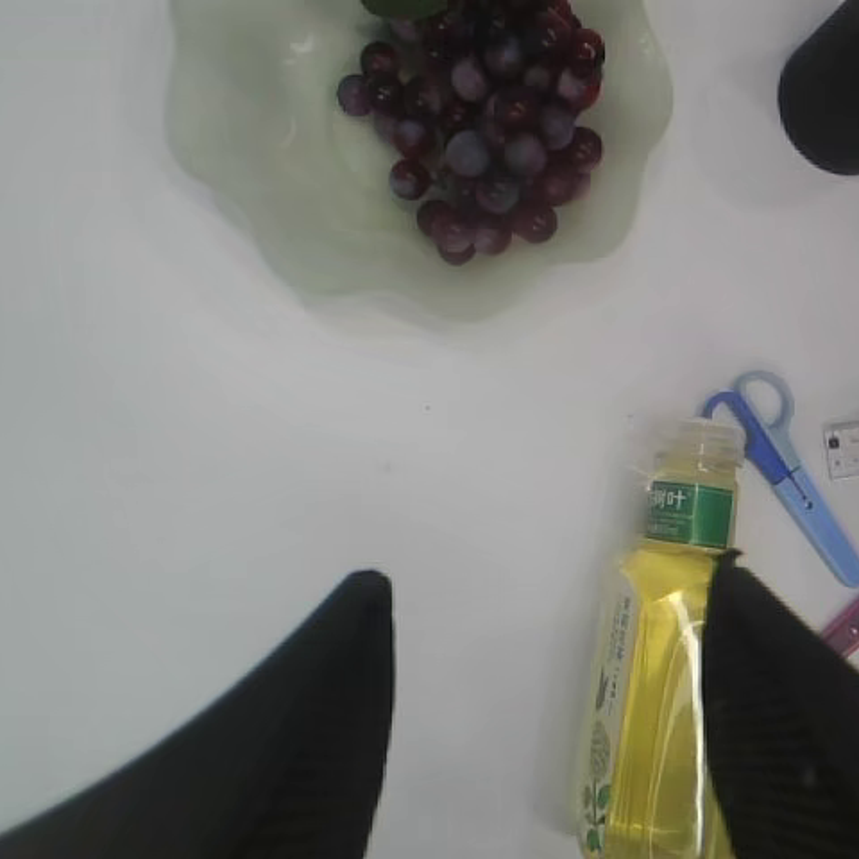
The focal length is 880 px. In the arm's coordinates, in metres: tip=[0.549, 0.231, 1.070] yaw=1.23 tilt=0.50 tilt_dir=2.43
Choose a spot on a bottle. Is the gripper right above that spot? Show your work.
Bottle: pixel (646, 800)
Spot straight below the gripper: (413, 525)
Error right in the image: about 0.098 m
Error up in the image: about -0.113 m
Image right, in the arm's axes = (cos(yaw), sin(yaw)) = (cos(1.23), sin(1.23)) = (0.334, 0.942)
Image up, in the arm's axes = (-sin(yaw), cos(yaw)) = (-0.942, 0.334)
Move = error right * image right + error up * image up = 0.098 * (0.334, 0.942) + (-0.113) * (-0.942, 0.334) = (0.139, 0.055) m
Target = tip + move = (0.549, 0.231) + (0.139, 0.055) = (0.688, 0.286) m
Length of the move = sqrt(0.139^2 + 0.055^2) = 0.149 m
Lined up (within 0.02 m)? 0.149 >= 0.02, so no
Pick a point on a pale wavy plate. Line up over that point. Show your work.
Pale wavy plate: pixel (296, 169)
Spot straight below the gripper: (413, 525)
Error right in the image: about -0.059 m
Error up in the image: about 0.168 m
Image right, in the arm's axes = (cos(yaw), sin(yaw)) = (cos(1.23), sin(1.23)) = (0.334, 0.942)
Image up, in the arm's axes = (-sin(yaw), cos(yaw)) = (-0.942, 0.334)
Move = error right * image right + error up * image up = -0.059 * (0.334, 0.942) + 0.168 * (-0.942, 0.334) = (-0.178, 0.001) m
Target = tip + move = (0.549, 0.231) + (-0.178, 0.001) = (0.371, 0.232) m
Length of the move = sqrt((-0.178)^2 + 0.001^2) = 0.178 m
Lined up before moving (within 0.02 m)? 0.178 >= 0.02, so no
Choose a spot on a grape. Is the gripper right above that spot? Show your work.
Grape: pixel (351, 88)
Spot straight below the gripper: (413, 525)
Error right in the image: about -0.035 m
Error up in the image: about 0.204 m
Image right, in the arm's axes = (cos(yaw), sin(yaw)) = (cos(1.23), sin(1.23)) = (0.334, 0.942)
Image up, in the arm's axes = (-sin(yaw), cos(yaw)) = (-0.942, 0.334)
Move = error right * image right + error up * image up = -0.035 * (0.334, 0.942) + 0.204 * (-0.942, 0.334) = (-0.204, 0.035) m
Target = tip + move = (0.549, 0.231) + (-0.204, 0.035) = (0.345, 0.266) m
Length of the move = sqrt((-0.204)^2 + 0.035^2) = 0.207 m
Lined up (within 0.02 m)? 0.207 >= 0.02, so no
